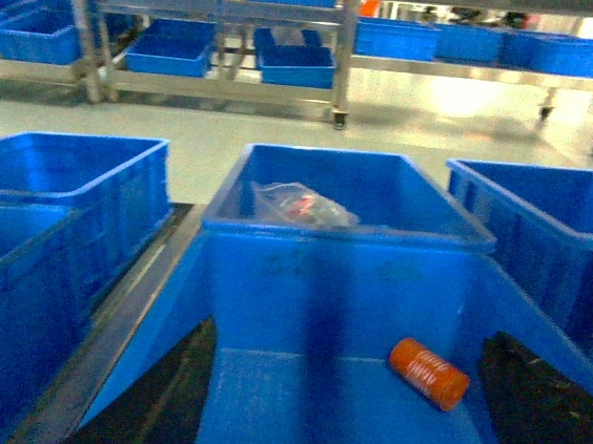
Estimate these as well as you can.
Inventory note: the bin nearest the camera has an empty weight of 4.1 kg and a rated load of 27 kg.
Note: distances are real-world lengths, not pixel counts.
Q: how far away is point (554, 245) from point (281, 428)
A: 41.3 centimetres
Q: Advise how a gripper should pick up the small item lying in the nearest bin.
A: Grip it across its sides
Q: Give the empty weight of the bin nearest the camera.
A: 4.1 kg
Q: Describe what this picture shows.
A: A gripper's dark fingers reach toward a blue bin holding a small orange cylindrical object, with more blue bins around it and on metal shelving behind.
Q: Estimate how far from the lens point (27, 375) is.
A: 41.2 centimetres
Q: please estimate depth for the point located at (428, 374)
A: 45.3 centimetres
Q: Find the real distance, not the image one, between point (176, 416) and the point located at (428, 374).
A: 43.3 centimetres
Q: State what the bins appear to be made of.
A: They appear to be made of plastic.
